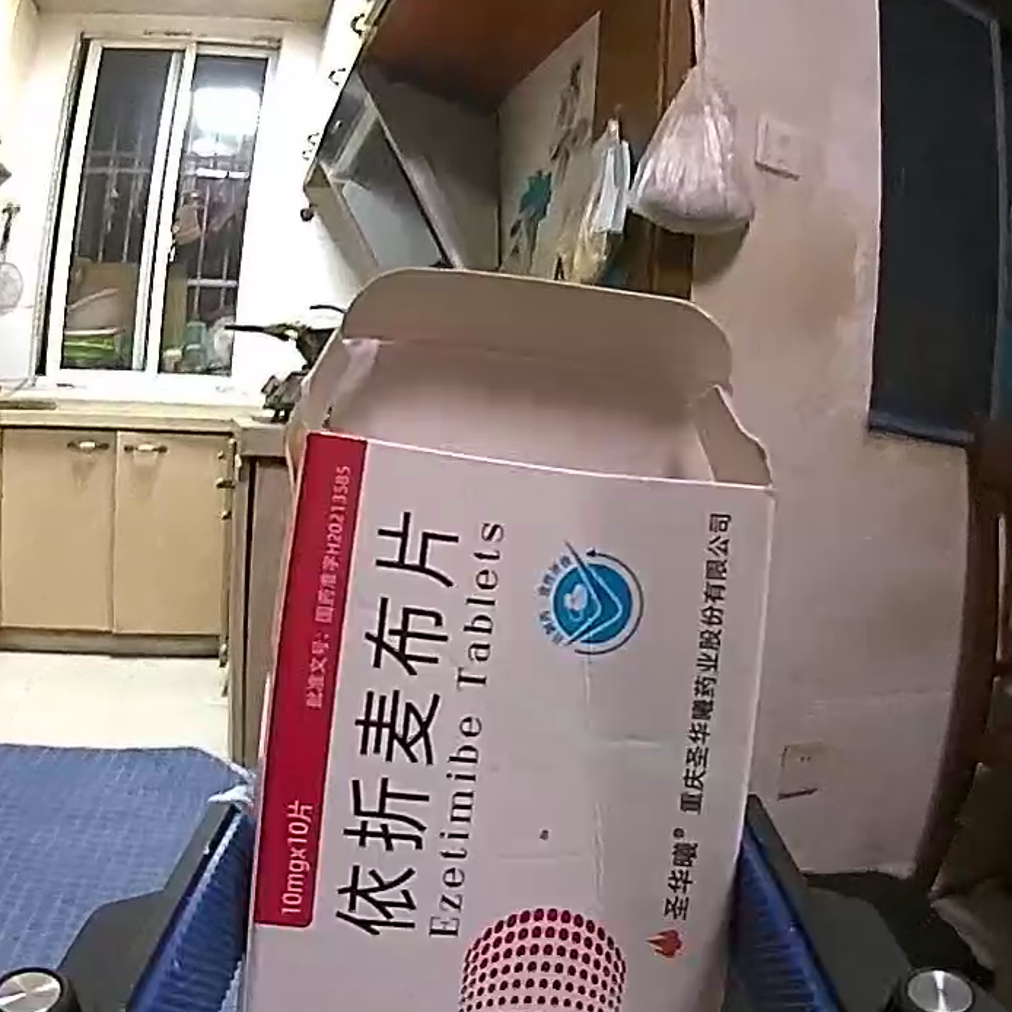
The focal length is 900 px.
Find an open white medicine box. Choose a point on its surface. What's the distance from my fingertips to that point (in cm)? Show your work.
Where the fingertips would meet: pixel (495, 828), depth ≈ 12.9 cm
Open white medicine box: pixel (511, 802), depth ≈ 10.8 cm
Ahead = object depth − fingertip depth = 10.8 − 12.9 = -2.1 cm
Right of the fingertips ≈ 0.2 cm
Down from the fingertips ≈ -0.9 cm
Distance = √(ahead² + right² + down²) = √((-2.1)² + 0.2² + (-0.9)²) = 2.3 cm
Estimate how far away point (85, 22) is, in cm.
264.9
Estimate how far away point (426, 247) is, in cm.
213.1
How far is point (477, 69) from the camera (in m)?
1.823
